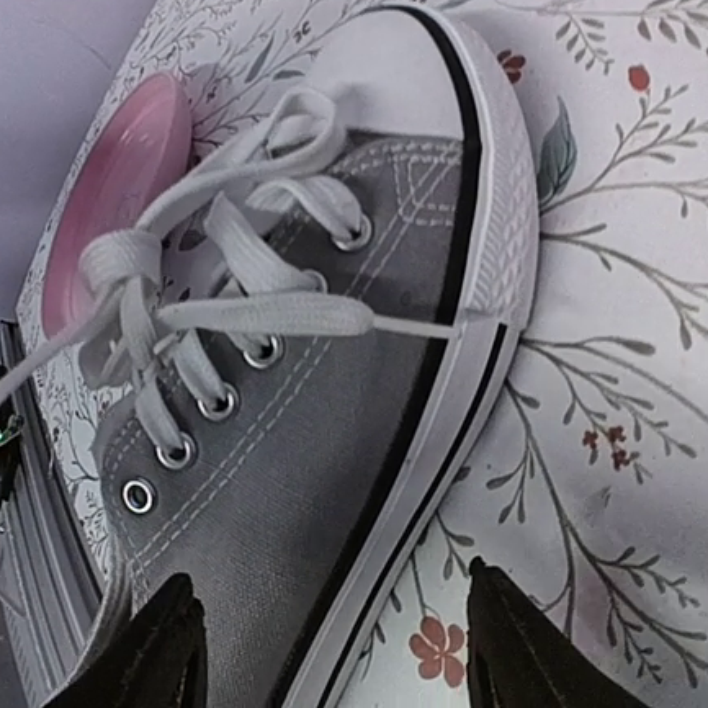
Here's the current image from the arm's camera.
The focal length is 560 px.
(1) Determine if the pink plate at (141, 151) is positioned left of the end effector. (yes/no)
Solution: Yes.
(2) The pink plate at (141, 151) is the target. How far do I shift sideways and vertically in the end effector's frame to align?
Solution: Left: 0.134 metres / up: 0.033 metres.
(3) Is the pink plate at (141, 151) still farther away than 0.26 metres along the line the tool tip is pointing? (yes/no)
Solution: Yes.
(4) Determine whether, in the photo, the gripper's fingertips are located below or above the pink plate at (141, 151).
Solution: Below.
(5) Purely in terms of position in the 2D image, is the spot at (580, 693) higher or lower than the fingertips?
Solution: Lower.
